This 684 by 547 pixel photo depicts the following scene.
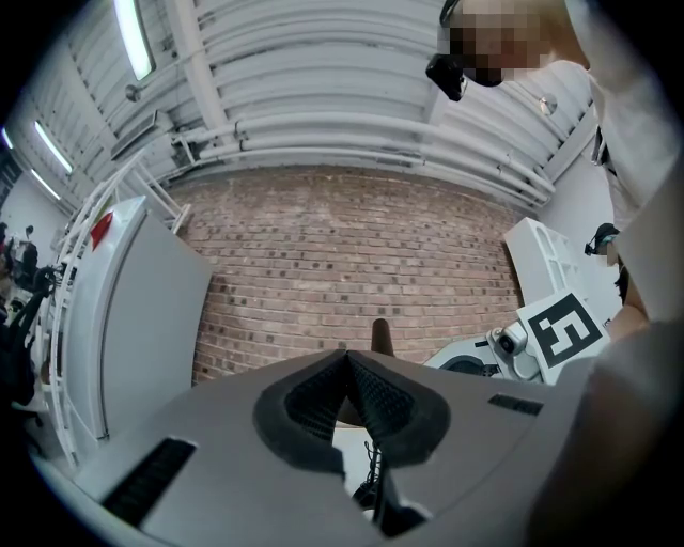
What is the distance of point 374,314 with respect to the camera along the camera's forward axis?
802 millimetres

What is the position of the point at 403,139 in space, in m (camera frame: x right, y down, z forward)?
(0.479, -1.072, 1.042)

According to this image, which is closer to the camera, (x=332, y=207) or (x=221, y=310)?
(x=221, y=310)

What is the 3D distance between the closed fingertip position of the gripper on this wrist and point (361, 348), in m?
0.707

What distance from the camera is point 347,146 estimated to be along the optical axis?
1.079m

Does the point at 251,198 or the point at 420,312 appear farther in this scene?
the point at 251,198

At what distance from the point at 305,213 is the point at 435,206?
100.7 centimetres

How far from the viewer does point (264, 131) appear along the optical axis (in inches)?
38.17

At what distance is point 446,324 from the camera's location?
792 mm

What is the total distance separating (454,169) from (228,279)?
197.7cm

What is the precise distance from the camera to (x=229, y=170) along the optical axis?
1.232 metres

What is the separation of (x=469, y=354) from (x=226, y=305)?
1.021 meters

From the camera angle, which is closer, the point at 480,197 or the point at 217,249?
the point at 217,249

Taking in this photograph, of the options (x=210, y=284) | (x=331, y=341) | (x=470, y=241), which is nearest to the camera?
(x=331, y=341)

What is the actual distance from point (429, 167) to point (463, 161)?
33.6 centimetres

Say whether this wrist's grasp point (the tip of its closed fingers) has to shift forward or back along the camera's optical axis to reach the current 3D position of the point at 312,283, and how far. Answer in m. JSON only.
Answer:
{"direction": "forward", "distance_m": 0.737}

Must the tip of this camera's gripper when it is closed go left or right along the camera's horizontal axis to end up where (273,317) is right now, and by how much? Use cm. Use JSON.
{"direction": "left", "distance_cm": 37.1}

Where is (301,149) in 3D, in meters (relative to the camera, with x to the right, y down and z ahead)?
(-0.332, -0.966, 1.064)

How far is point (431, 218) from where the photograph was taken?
108.3 centimetres

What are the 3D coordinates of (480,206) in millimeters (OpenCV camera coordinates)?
(1306, -625, 1211)

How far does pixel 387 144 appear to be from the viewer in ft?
3.430

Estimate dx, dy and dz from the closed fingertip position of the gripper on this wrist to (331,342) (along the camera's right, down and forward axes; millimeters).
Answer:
(-68, 290, 631)

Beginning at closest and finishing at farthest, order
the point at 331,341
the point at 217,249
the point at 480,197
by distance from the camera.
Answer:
the point at 331,341 < the point at 217,249 < the point at 480,197

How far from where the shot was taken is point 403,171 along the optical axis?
51.15 inches

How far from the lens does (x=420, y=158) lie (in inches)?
44.70

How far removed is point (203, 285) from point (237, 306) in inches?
8.57

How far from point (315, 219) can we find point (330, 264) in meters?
0.341
